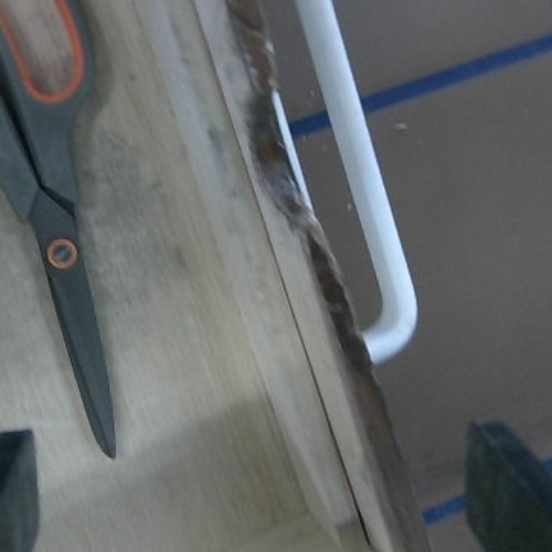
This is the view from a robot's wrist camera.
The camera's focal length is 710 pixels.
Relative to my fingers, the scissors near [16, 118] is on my left.
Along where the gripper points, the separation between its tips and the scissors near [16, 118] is 0.102 m.
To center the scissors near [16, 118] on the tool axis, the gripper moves 0.077 m left and 0.073 m up.
